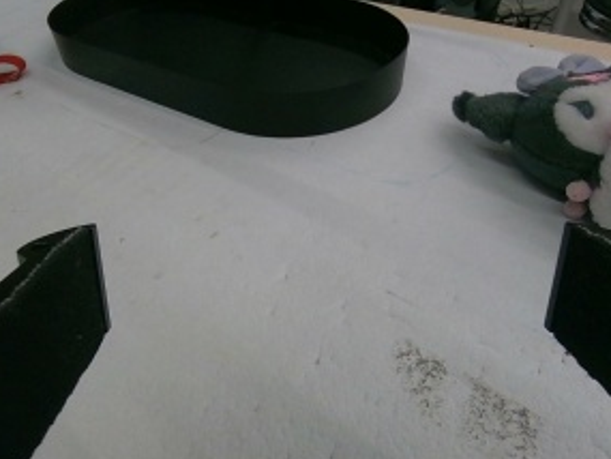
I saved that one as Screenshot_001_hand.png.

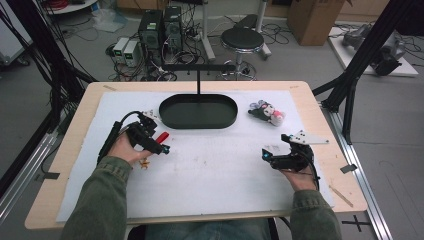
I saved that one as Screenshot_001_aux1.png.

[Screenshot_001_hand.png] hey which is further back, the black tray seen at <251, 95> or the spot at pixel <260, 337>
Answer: the black tray seen at <251, 95>
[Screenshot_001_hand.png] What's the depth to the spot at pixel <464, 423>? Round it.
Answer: 6 inches
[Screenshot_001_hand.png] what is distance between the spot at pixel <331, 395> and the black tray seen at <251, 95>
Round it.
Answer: 7 inches
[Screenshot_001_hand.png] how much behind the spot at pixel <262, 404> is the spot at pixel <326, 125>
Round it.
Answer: 4 inches
